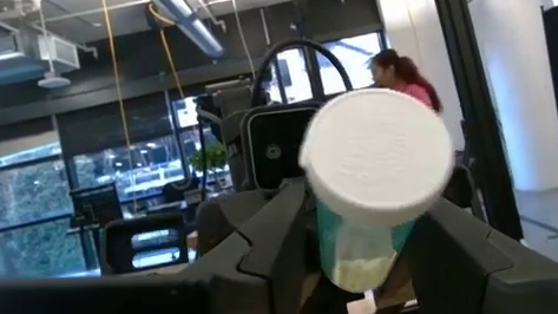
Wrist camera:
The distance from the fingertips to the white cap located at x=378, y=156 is 2.0 in.
